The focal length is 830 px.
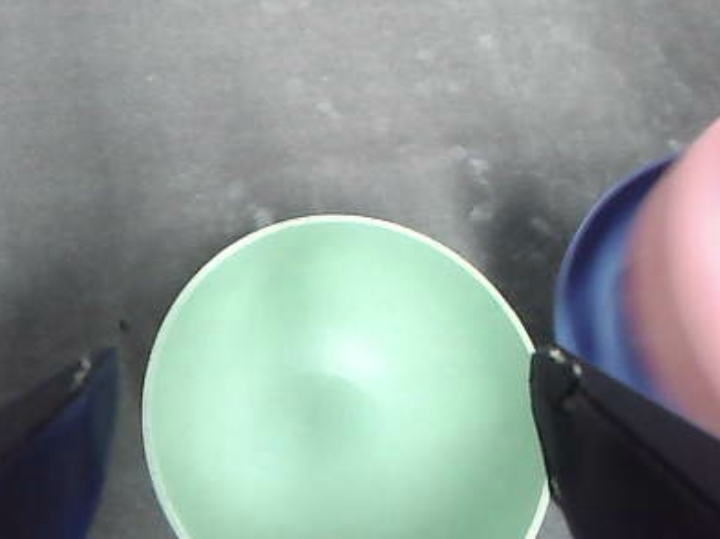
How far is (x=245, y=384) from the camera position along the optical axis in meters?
0.362

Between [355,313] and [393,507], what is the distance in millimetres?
82

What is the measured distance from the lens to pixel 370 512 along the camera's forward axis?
33.6 centimetres

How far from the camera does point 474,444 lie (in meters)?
0.334

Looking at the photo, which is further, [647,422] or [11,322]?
[11,322]

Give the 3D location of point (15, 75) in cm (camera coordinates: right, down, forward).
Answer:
(-17.4, -9.8, 40.7)

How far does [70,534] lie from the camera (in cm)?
11.3

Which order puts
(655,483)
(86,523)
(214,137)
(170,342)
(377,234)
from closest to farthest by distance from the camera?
(655,483)
(86,523)
(170,342)
(377,234)
(214,137)

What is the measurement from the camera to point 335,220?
1.072ft

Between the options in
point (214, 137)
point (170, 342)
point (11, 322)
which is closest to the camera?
point (170, 342)

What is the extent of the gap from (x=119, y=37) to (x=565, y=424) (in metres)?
0.379

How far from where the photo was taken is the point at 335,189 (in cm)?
42.4

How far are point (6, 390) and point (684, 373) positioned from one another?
0.259 metres

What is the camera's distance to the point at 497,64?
0.487m

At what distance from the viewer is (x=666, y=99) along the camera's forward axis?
0.506m

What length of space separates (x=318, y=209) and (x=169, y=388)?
146 mm

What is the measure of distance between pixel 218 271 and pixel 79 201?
0.383 feet

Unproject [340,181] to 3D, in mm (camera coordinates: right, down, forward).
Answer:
(-10, -45, 426)

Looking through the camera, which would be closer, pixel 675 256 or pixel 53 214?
pixel 675 256

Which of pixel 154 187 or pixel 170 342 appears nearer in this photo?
pixel 170 342

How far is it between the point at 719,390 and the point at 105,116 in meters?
0.303

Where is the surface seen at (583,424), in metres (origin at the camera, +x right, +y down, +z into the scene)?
(0.030, 0.020, 0.113)

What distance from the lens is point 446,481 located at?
1.096ft
